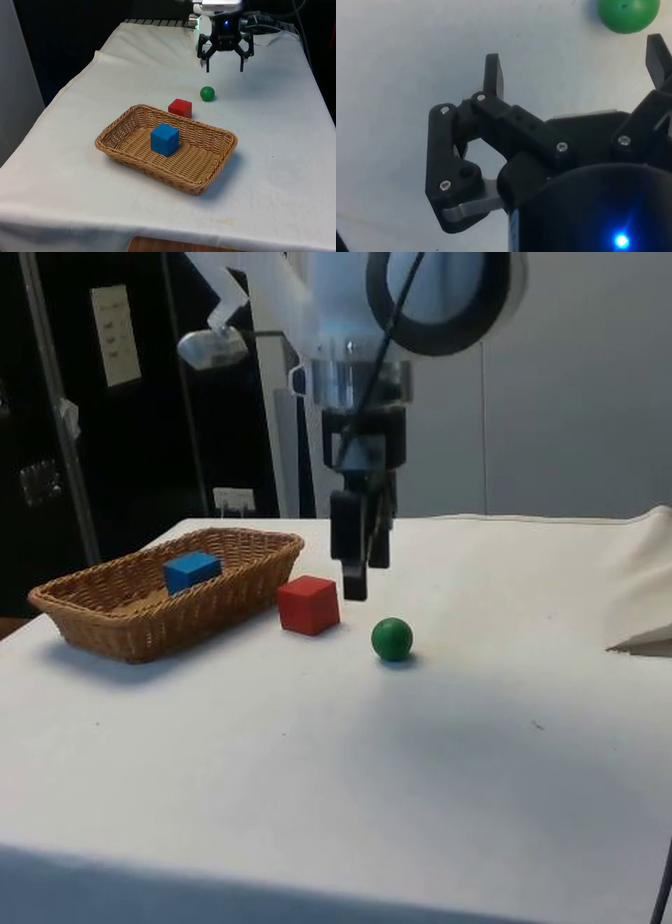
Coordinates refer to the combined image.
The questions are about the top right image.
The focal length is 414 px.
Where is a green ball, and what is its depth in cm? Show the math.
Position in the image: (629, 3)
Endpoints: (596, 3), (659, 3)
Size in the image = 659 − 596 = 63 px
Actual size ≈ 4.4 cm
Depth = focal length × actual size ÷ size in the image = 414 × 4.4 ÷ 63 = 28.9 cm
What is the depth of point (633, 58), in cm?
36.2
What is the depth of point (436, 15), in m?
0.34
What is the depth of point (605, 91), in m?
0.38
